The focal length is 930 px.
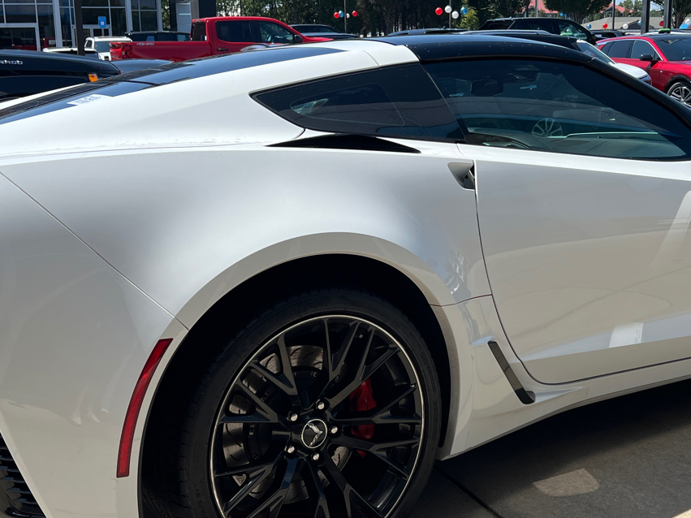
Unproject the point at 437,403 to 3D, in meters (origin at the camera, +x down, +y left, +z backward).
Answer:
(0.41, -0.26, -2.59)

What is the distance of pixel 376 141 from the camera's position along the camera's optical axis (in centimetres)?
259

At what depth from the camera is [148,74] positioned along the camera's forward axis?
3055 mm

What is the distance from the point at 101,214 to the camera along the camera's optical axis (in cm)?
212

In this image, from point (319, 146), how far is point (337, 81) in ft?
0.90

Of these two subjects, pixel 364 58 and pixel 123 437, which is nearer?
pixel 123 437

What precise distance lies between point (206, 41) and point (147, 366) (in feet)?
71.8

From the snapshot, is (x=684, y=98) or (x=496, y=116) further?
(x=684, y=98)

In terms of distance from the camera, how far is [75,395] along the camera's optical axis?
83.1 inches

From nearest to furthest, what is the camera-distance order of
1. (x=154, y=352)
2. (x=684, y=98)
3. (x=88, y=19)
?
(x=154, y=352)
(x=684, y=98)
(x=88, y=19)

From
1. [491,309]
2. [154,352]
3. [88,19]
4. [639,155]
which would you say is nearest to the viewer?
[154,352]

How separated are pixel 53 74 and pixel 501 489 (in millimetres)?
6779

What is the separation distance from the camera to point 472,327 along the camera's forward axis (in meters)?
2.63

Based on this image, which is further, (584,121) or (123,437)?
(584,121)

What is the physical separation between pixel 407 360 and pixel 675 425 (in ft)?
5.16

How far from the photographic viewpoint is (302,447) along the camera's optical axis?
241 centimetres

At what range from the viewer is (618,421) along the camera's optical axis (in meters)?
3.62

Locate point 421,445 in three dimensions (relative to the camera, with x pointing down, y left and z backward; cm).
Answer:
(53, -22, -260)

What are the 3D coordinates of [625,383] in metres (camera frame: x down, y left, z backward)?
(0.42, -0.94, -3.08)

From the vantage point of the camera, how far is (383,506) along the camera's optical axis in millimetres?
2566

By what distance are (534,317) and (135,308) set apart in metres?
1.24

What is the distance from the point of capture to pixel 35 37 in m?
44.0

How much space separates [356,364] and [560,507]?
37.5 inches
